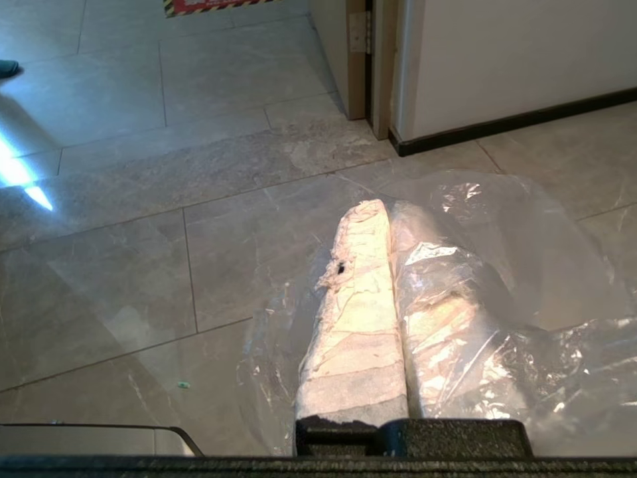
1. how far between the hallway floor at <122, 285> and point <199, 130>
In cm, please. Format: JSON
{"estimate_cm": 56.0}
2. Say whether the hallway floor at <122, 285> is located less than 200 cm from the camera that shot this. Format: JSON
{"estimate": true}
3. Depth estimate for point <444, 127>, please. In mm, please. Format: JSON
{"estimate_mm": 1145}
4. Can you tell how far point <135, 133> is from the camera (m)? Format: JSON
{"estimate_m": 1.328}
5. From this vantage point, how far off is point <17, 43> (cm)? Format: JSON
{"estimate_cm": 179.5}
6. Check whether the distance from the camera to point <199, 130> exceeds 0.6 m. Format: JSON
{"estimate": true}
